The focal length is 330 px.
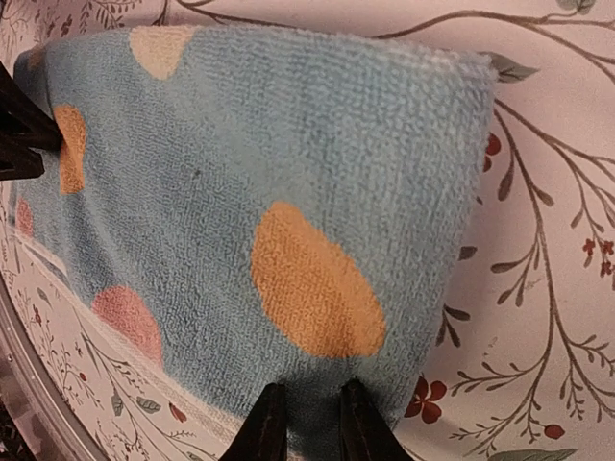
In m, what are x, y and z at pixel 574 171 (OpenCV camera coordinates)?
(0.068, -0.015, 0.064)

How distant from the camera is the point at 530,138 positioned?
0.07 m

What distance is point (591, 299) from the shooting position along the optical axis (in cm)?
6.5

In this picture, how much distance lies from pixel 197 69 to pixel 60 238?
0.389 ft

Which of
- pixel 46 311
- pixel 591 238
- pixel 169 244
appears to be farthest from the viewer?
pixel 46 311

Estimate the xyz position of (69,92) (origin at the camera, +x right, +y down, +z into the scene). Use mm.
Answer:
(-118, -67, 122)

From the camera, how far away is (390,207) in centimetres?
7.2

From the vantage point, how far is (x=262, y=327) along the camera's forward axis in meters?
0.09

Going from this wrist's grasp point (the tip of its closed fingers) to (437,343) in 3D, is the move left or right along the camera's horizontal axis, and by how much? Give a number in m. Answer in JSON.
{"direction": "right", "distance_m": 0.035}

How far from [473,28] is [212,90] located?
0.07 m

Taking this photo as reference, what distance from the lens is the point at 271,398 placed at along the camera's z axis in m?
0.08

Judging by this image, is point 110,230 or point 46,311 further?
point 46,311

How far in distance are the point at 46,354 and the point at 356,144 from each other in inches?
12.20

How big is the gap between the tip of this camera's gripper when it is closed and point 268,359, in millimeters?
19

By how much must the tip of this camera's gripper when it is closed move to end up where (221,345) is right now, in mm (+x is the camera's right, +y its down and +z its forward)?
(-30, -14, 6)

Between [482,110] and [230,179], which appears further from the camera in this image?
[230,179]

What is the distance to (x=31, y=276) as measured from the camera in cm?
19.8

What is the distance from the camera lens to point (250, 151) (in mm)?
86

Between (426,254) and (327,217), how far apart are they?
0.03m

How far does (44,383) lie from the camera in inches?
9.42

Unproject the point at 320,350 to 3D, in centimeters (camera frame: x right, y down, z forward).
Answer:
(0.3, 3.4, 8.7)

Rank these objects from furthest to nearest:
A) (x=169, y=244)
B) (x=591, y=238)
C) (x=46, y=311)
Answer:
(x=46, y=311) > (x=169, y=244) > (x=591, y=238)

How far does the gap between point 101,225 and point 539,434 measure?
0.18 m

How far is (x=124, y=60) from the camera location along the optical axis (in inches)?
3.99

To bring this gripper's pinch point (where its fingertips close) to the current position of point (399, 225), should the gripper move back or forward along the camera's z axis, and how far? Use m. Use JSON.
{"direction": "back", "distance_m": 0.021}

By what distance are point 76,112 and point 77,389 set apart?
0.677 feet

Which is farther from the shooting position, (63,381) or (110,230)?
(63,381)
